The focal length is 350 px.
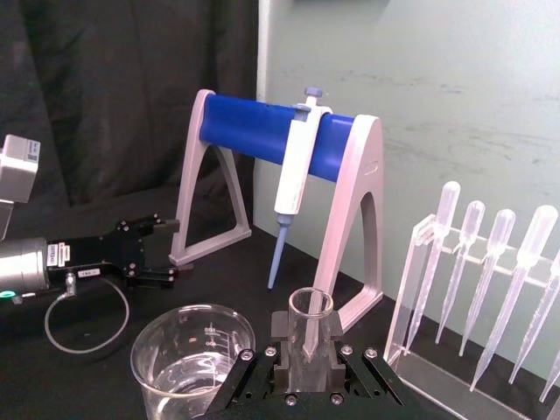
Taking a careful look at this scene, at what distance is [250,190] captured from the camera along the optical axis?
1.123 m

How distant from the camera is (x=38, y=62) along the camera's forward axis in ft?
2.060

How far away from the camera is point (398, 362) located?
1.320 ft

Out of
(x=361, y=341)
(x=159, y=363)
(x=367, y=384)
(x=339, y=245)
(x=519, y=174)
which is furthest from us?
(x=519, y=174)

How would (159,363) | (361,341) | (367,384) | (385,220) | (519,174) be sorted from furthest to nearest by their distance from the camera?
(385,220) → (519,174) → (361,341) → (159,363) → (367,384)

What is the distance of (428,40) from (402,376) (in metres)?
0.598

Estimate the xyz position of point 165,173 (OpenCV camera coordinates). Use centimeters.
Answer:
(-29.0, -9.5, 88.0)

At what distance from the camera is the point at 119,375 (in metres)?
0.381

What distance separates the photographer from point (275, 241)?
675 mm

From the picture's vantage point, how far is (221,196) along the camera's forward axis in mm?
1025

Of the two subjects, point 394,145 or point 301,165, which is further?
point 394,145

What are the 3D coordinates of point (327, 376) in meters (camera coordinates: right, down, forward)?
(0.019, 0.065, 0.135)

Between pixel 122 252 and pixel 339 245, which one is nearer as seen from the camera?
pixel 339 245

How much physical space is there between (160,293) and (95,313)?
88mm

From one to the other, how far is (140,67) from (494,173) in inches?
29.56

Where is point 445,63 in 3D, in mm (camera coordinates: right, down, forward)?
(314, -278, 645)

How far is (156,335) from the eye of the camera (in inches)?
11.59

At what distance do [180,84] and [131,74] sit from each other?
0.114m

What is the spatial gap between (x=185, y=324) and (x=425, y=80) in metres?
0.637

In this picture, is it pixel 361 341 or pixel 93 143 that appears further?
pixel 93 143

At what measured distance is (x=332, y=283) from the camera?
38.4 centimetres

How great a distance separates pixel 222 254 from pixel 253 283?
0.332 ft

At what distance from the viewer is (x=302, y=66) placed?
87.5cm
